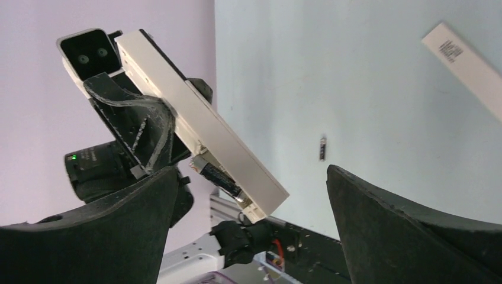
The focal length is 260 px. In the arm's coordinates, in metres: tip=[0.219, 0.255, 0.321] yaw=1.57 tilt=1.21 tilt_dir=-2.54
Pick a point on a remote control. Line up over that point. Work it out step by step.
Remote control: pixel (204, 139)
Spot straight below the gripper: (258, 171)
Gap right in the picture: about -0.021 m
Gap up in the picture: about 0.019 m
Picture right, in the arm's axes = (cos(yaw), sin(yaw)) = (cos(1.57), sin(1.57)) = (0.001, 1.000)
Picture up, in the arm's axes = (-sin(yaw), cos(yaw)) = (-1.000, 0.001)
Move = gap right * picture right + gap up * picture up = -0.021 * (0.001, 1.000) + 0.019 * (-1.000, 0.001) = (-0.019, -0.021) m
Goal = tip + move = (0.219, 0.255) + (-0.019, -0.021) = (0.200, 0.234) m
Length of the move = sqrt((-0.019)^2 + (-0.021)^2) = 0.028 m
Lined up already (within 0.02 m)? 0.028 >= 0.02, so no
